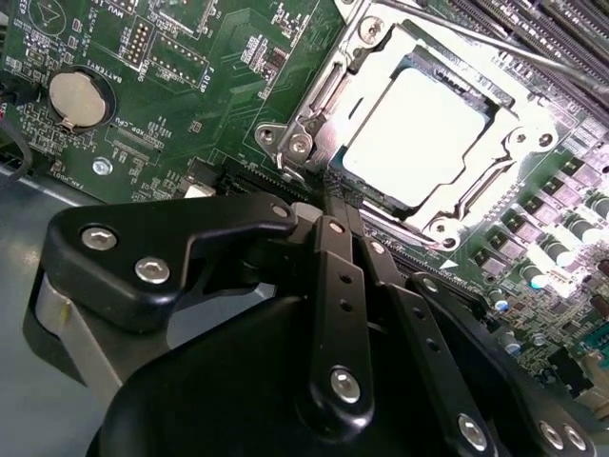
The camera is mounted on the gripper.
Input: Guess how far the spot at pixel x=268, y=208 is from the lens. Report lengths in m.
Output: It's 0.112 m away.
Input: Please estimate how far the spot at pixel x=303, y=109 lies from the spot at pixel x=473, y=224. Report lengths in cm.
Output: 9.0 cm or so.
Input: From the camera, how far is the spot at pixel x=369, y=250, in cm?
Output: It's 11.9 cm away.
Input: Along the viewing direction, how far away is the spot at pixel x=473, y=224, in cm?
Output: Somewhere near 16.5 cm.
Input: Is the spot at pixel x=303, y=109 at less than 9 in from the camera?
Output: yes
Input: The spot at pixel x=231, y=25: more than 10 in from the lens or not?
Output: no
